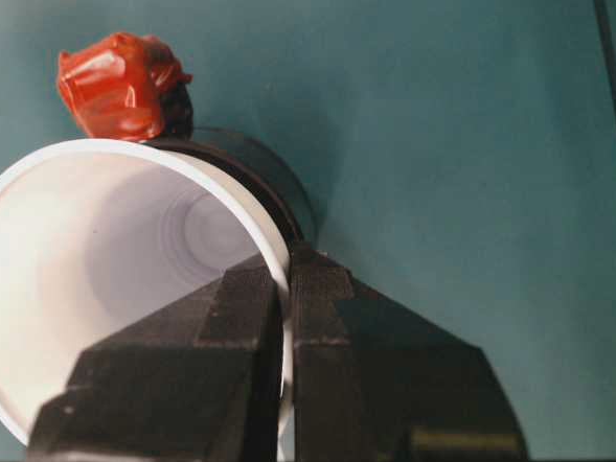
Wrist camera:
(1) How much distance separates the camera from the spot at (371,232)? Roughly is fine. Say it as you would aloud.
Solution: two hundred thirty-one millimetres
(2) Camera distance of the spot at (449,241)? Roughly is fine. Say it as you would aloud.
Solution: two hundred thirty millimetres
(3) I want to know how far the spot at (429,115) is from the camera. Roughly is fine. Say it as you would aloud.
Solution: two hundred twenty-two millimetres
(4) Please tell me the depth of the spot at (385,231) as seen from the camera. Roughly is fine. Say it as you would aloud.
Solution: two hundred thirty-one millimetres
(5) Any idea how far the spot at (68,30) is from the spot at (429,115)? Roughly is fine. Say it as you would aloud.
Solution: one hundred twenty-four millimetres
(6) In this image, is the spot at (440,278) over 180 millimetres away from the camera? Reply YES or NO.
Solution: YES
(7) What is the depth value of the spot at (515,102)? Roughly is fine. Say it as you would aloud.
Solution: two hundred nineteen millimetres
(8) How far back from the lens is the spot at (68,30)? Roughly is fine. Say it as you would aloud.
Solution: two hundred twenty-three millimetres
